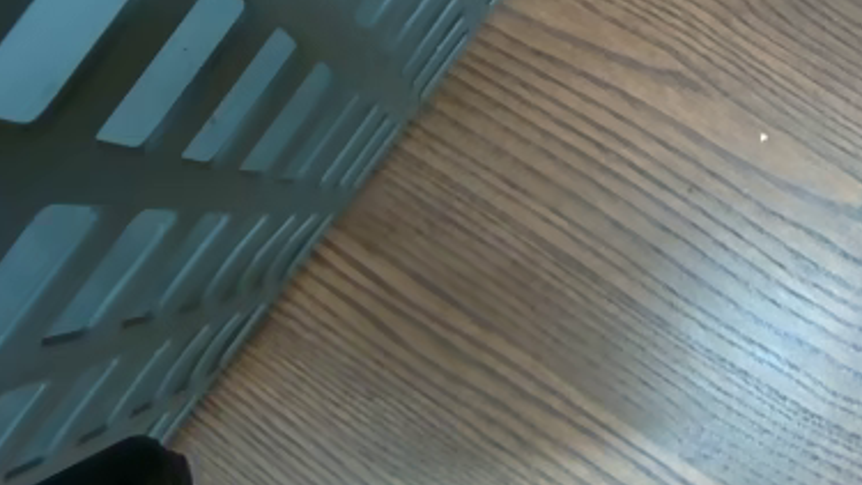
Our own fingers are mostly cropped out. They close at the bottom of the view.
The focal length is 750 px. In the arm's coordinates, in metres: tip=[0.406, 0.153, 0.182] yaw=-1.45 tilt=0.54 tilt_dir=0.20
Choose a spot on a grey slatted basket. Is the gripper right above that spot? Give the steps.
Grey slatted basket: at (8, 253)
Where the gripper would land: (554, 349)
Offset right in the picture ≈ -0.080 m
Offset up in the picture ≈ 0.028 m
Picture right, in the arm's axes = (cos(yaw), sin(yaw)) = (cos(-1.45), sin(-1.45)) = (0.121, -0.993)
Picture up, in the arm's axes = (-sin(yaw), cos(yaw)) = (0.993, 0.121)
Move = offset right · picture right + offset up · picture up = -0.080 · (0.121, -0.993) + 0.028 · (0.993, 0.121) = (0.018, 0.083) m
Goal = tip + move = (0.406, 0.153) + (0.018, 0.083) = (0.424, 0.236) m
Length of the move = √(0.018² + 0.083²) = 0.085 m
Lined up (within 0.02 m)? 0.085 ≥ 0.02, so no
